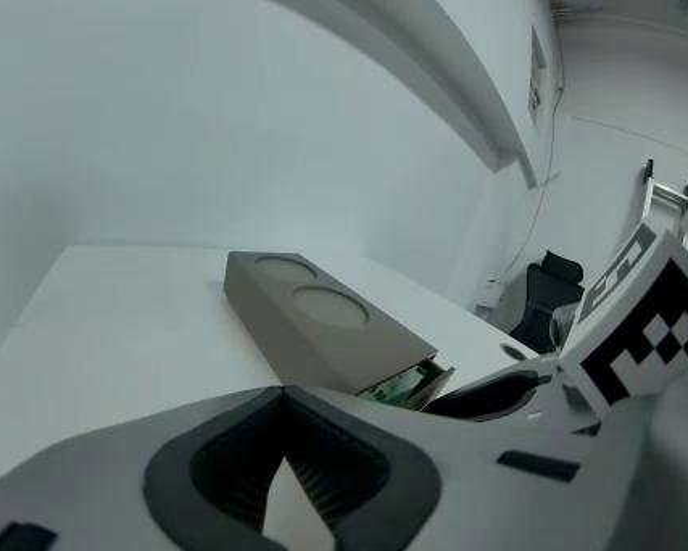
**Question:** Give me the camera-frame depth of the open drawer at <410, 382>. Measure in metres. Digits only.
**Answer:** 0.218

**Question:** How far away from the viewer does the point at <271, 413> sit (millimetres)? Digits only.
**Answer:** 89

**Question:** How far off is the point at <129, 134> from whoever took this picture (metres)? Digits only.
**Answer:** 0.276

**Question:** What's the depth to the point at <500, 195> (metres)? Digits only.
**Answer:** 1.571

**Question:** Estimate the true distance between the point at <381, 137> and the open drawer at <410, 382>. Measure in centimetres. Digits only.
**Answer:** 67.1

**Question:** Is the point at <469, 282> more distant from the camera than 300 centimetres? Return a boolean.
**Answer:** False

